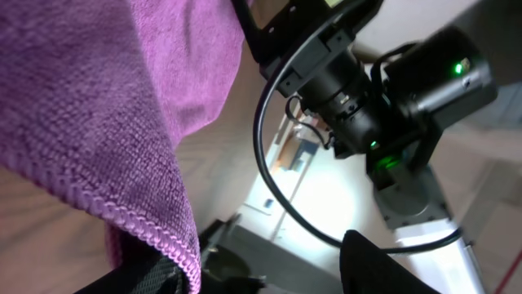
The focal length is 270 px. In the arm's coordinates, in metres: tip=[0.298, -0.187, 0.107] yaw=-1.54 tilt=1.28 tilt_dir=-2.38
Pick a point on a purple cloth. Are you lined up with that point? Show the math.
Purple cloth: at (151, 53)
Where the gripper would land, going straight down: (3, 115)
Error right in the picture ≈ 0.074 m
Error up in the picture ≈ -0.043 m, after correcting for the viewing angle (in raw pixels, the point is above the landing spot)
Picture right, in the arm's axes = (cos(yaw), sin(yaw)) = (cos(-1.54), sin(-1.54)) = (0.031, -1.000)
Picture up, in the arm's axes = (-sin(yaw), cos(yaw)) = (1.000, 0.031)
Move = error right · picture right + error up · picture up = 0.074 · (0.031, -1.000) + (-0.043) · (1.000, 0.031) = (-0.041, -0.075) m
Target = tip + move = (0.298, -0.187) + (-0.041, -0.075) = (0.257, -0.262) m
Distance to move = √((-0.041)² + (-0.075)²) = 0.085 m
Lined up (within 0.02 m)? 0.085 ≥ 0.02, so no
